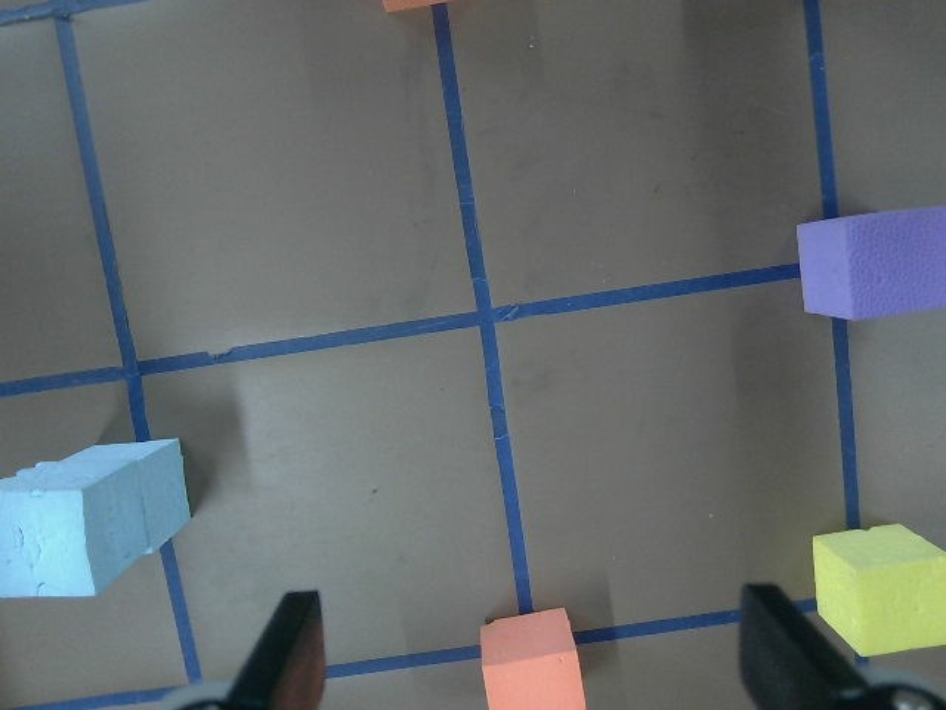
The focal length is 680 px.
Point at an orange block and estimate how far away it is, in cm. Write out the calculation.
Pixel: (529, 657)
Edge pixels: (483, 673), (576, 658)
Size in pixels = √((576 − 483)² + (673 − 658)²) = 94 px
Real size ≈ 6.0 cm
Depth = focal length × real size ÷ size in pixels = 680 × 6.0 ÷ 94 = 43.4 cm
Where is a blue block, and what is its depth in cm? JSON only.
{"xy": [80, 516], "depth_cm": 36.3}
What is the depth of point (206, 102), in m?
0.446
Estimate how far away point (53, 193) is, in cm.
45.3
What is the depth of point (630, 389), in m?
0.471
